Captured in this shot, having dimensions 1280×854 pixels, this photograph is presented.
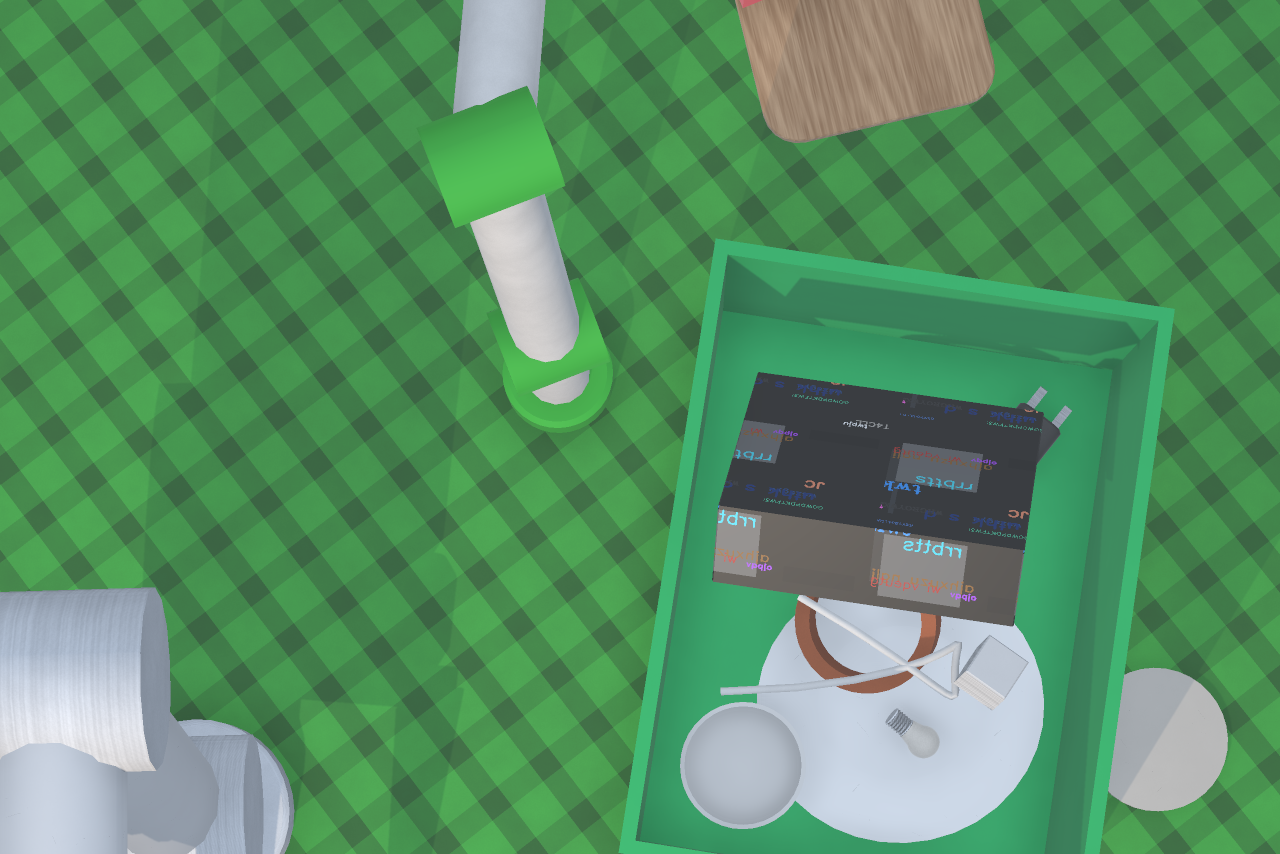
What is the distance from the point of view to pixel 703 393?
6.582 feet

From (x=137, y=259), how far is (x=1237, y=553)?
0.81 metres

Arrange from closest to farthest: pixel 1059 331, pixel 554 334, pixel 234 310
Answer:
1. pixel 554 334
2. pixel 1059 331
3. pixel 234 310

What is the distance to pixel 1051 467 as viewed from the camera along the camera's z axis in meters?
2.21

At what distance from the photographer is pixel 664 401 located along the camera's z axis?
222.8 centimetres

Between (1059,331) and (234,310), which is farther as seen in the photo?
(234,310)

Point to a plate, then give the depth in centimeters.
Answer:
[873,758], 214.9 centimeters

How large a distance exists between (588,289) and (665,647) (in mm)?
353

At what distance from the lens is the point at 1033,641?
7.215 ft

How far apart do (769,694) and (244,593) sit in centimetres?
38.5

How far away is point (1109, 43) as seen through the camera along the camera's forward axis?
7.409ft

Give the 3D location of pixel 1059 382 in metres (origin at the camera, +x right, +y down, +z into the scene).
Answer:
(0.300, -0.032, 2.223)

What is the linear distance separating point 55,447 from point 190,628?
0.16m

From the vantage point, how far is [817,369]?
2.23 metres

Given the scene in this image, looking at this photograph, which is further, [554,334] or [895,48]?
[895,48]

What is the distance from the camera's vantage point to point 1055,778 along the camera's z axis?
218.4cm

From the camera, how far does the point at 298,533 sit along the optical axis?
2.22 meters

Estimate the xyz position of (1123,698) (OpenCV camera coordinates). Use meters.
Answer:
(0.341, 0.191, 2.192)

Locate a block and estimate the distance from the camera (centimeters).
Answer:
(991, 672), 202.4 centimeters
